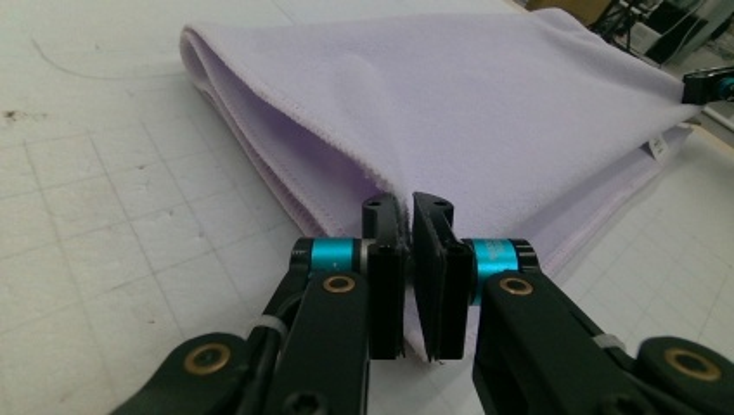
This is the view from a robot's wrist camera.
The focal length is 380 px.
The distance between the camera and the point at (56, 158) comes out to 14 centimeters.
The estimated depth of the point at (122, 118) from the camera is 16 centimeters.
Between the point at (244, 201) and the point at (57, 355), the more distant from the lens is the point at (244, 201).
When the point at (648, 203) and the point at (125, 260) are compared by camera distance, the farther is the point at (648, 203).
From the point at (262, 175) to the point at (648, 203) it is 25 centimeters.
